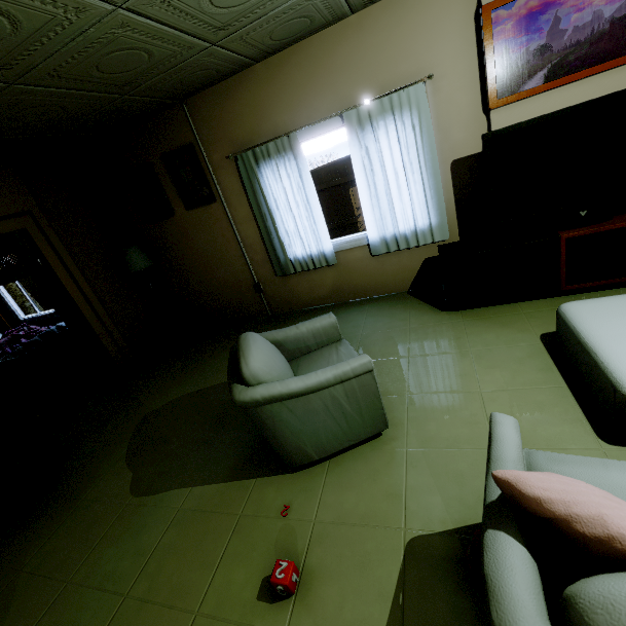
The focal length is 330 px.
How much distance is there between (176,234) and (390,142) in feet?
10.0

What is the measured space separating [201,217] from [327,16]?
2.56 m

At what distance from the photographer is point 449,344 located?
291 cm

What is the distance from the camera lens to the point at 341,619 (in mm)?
1440

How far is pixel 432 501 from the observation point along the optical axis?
1.77 meters

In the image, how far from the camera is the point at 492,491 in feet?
3.44

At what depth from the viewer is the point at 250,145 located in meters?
3.77

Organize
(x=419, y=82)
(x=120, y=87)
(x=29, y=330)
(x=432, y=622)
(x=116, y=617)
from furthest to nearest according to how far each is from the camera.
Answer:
(x=29, y=330) > (x=419, y=82) > (x=120, y=87) > (x=116, y=617) > (x=432, y=622)

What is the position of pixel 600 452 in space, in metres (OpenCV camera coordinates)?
(1.50, 0.73, 1.73)

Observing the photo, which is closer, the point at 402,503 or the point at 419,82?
the point at 402,503

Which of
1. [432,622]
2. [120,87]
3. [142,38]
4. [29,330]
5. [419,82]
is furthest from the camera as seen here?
[29,330]

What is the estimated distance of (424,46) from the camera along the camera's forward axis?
298 centimetres

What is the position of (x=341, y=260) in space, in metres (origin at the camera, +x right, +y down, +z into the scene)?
(0.36, -0.66, 4.16)

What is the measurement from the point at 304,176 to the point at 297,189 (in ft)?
0.56

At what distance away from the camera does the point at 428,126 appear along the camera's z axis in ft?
10.5

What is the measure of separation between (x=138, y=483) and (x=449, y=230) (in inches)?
151

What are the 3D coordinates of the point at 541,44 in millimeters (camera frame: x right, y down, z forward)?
(1829, -2154, 2666)

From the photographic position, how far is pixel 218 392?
3391mm

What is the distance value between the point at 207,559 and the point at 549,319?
121 inches

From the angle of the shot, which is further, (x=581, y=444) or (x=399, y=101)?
(x=399, y=101)

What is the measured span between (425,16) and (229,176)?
2.46 metres

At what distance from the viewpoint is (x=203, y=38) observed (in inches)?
95.7
